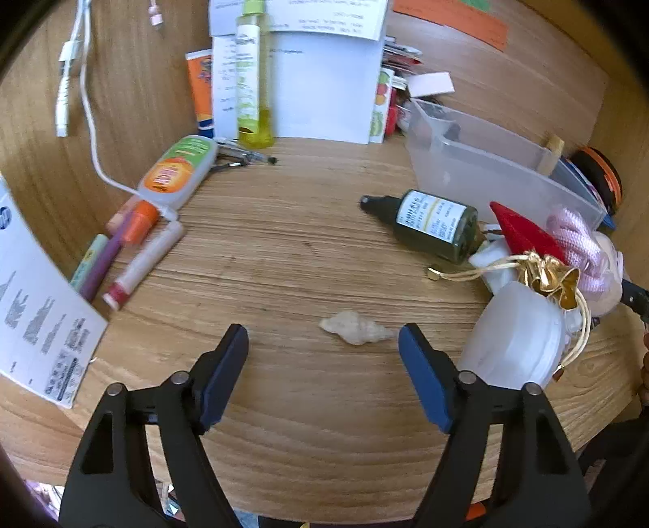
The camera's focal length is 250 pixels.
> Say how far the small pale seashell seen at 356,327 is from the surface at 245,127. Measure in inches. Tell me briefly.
Estimated: 10.1 inches.
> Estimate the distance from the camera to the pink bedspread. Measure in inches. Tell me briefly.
This photo doesn't show any pink bedspread.
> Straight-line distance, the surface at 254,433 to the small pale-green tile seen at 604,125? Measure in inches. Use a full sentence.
The camera can't see the small pale-green tile from here.
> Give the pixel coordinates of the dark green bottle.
430,221
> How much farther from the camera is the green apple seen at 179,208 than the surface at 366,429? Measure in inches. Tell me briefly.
I don't see a green apple.
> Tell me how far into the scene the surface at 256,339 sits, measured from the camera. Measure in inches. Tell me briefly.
Looks like 5.2 inches.
